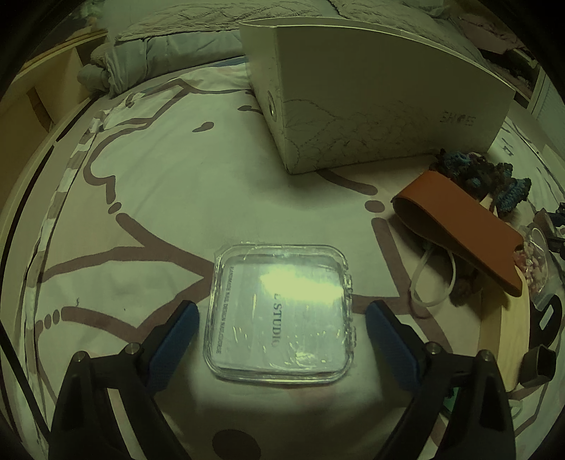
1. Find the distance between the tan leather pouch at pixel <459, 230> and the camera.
0.094m.
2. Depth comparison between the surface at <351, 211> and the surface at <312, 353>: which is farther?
The surface at <351, 211>.
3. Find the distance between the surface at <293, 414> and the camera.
0.082m.
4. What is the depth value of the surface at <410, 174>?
0.159m.
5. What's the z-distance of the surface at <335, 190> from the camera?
0.155m.
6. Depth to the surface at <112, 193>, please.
0.157m.
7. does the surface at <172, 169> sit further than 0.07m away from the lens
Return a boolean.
True
